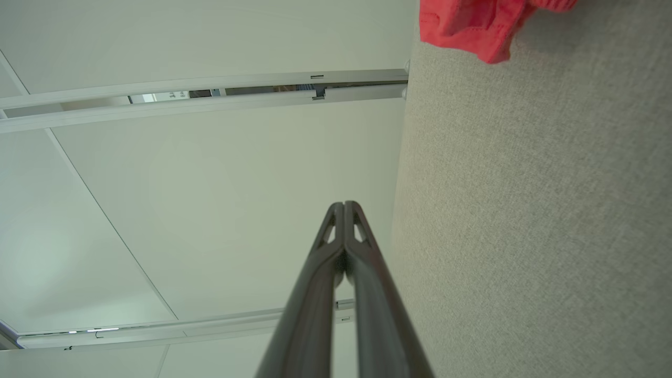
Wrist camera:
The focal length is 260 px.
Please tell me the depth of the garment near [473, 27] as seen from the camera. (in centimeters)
13
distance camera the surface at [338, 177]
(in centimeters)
89
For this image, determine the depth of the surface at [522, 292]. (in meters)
0.18
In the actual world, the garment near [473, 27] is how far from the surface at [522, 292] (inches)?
7
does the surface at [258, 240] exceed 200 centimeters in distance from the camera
no
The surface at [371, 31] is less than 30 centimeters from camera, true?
no
